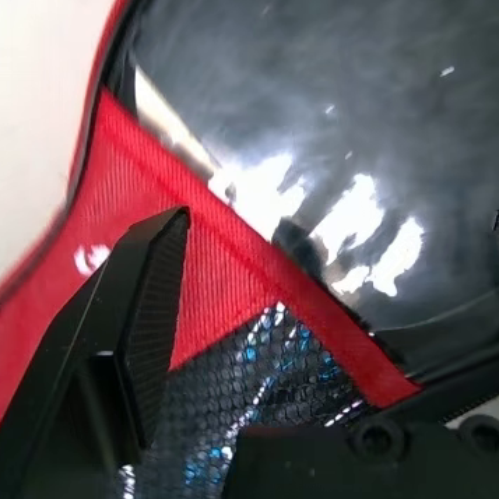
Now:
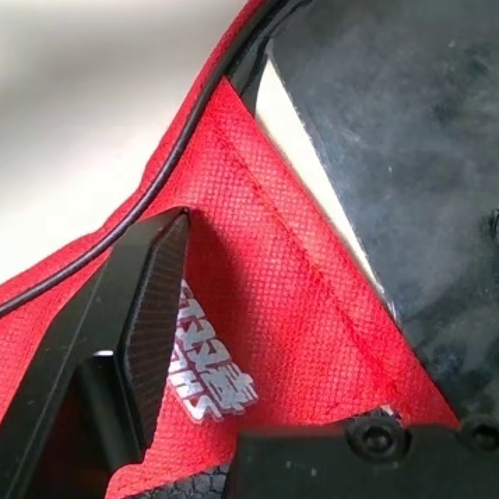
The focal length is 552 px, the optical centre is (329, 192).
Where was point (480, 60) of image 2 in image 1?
[331, 27]
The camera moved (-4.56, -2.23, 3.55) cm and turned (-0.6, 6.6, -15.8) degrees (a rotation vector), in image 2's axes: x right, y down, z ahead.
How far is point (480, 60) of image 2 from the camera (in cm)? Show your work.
Match in image 1: (331, 27)
Lens distortion: small
Without the rotation = (331, 27) rotated by (0.6, -6.6, 15.8) degrees = (314, 19)
Parallax in x = 314 - 480 = -166 px
Pixels from centre = 314 - 329 = -15 px
Depth = (focal length * move right - pixels from centre * move ahead) / parallax = (552 * (-4.56) - (-15) * 3.55) / (-166) = (-2517.12 - (-53.25)) / (-166) = -2463.87 / (-166) = 14.8 cm
